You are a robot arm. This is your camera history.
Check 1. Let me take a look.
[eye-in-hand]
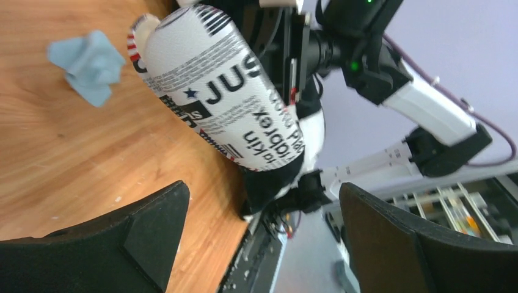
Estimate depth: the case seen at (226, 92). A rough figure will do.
Looks like 7 in.
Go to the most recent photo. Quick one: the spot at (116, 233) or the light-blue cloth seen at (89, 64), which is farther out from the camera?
The light-blue cloth seen at (89, 64) sits farther back.
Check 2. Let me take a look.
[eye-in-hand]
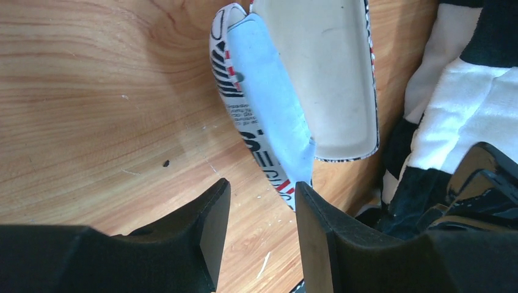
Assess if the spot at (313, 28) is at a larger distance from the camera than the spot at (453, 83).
No.
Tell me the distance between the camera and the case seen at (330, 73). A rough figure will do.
Maybe 7 in.
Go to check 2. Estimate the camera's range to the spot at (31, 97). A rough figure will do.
Roughly 4 in from the viewpoint.
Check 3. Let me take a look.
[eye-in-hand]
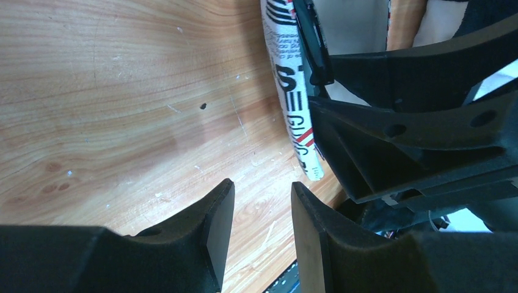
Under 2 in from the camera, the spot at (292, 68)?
No.
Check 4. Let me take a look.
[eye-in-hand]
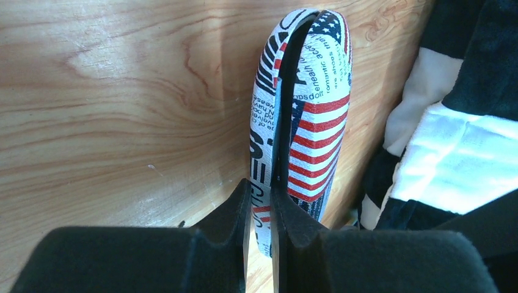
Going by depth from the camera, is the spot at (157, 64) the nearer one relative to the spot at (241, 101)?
Yes.
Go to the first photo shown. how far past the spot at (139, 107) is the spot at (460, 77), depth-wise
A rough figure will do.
Close to 12 in.
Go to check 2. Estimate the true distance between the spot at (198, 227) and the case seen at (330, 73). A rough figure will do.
Roughly 5 in in a straight line.
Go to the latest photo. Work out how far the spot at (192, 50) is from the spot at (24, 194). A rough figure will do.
roughly 3 in
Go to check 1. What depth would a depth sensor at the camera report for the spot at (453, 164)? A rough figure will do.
18 in or so.
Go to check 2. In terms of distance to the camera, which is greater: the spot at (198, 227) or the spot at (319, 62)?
The more distant is the spot at (319, 62).
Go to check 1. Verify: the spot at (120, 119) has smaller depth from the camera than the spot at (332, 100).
Yes.
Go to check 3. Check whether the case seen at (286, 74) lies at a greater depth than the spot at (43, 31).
Yes.
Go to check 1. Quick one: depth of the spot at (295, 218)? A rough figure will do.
I'd say 29 in.
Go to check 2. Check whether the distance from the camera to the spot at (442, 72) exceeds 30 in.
No.
